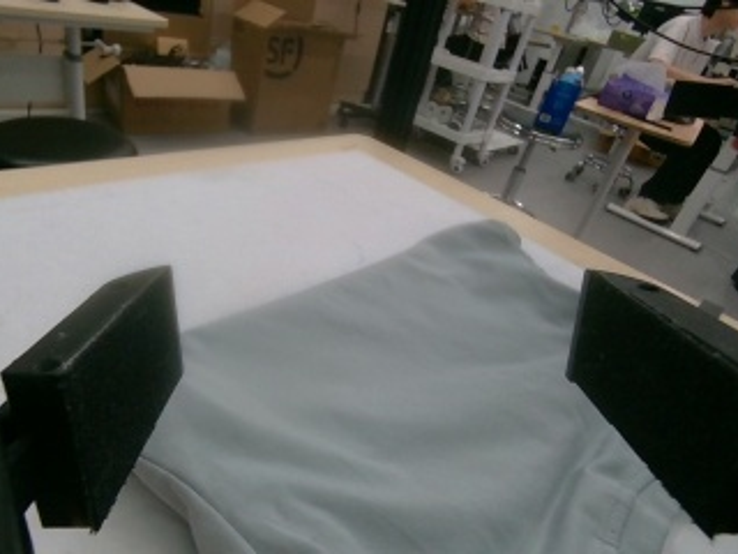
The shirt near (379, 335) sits 336 millimeters from the camera.
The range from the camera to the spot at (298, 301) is 345 millimeters.
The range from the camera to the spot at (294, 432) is 252 millimeters.
